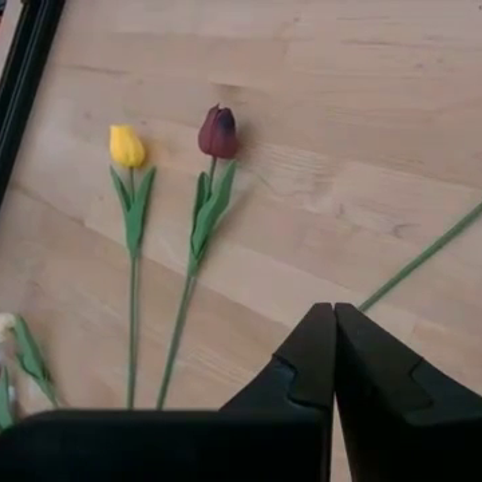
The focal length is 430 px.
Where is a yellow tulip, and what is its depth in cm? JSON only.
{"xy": [125, 142], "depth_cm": 44.6}
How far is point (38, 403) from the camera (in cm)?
50.4
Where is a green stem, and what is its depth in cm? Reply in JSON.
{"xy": [478, 209], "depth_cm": 28.7}
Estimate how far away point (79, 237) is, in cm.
50.7
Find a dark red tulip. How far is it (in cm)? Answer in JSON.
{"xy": [217, 134], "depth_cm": 37.7}
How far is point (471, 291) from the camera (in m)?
0.284
